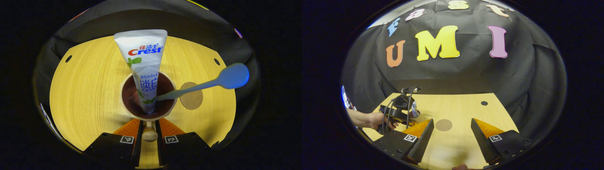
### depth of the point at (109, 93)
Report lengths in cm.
19.8 centimetres

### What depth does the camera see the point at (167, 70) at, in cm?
24.0 centimetres

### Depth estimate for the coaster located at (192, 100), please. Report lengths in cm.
21.0 centimetres

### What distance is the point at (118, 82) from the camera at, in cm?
21.1 centimetres

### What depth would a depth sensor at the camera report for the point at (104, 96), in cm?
19.2 centimetres

